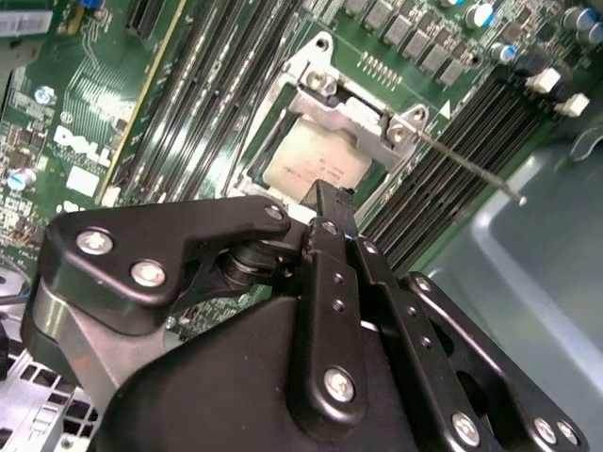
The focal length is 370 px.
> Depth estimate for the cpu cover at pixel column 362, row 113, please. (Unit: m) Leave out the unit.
0.164
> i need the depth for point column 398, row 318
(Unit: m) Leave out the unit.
0.090
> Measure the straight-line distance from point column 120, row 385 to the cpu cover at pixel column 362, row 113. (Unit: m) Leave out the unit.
0.141
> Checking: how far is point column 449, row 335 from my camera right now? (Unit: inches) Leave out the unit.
4.1
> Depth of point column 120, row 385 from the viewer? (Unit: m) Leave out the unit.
0.058
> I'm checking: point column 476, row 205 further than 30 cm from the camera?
No
